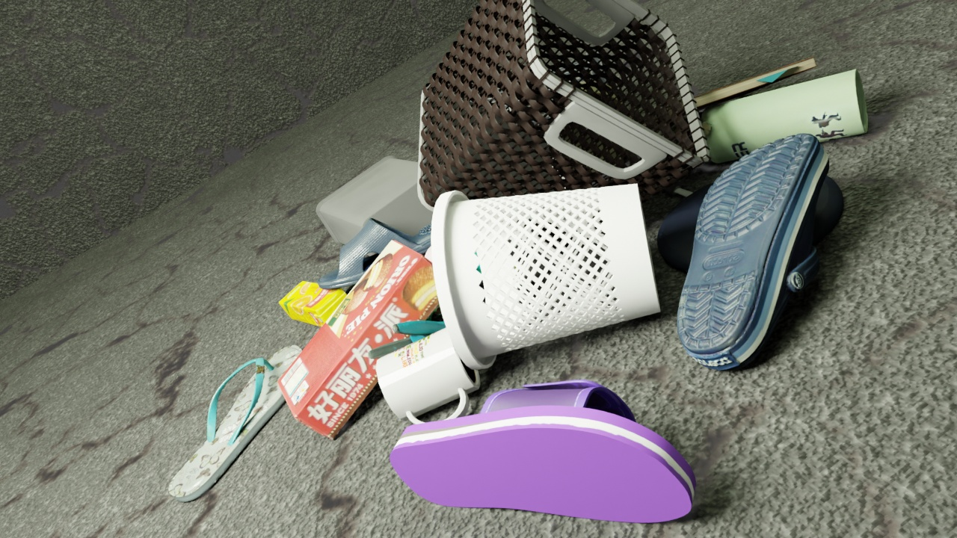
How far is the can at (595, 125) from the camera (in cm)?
106.0
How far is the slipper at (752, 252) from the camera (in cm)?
64.8
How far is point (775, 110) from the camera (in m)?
0.823
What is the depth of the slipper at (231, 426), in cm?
91.1
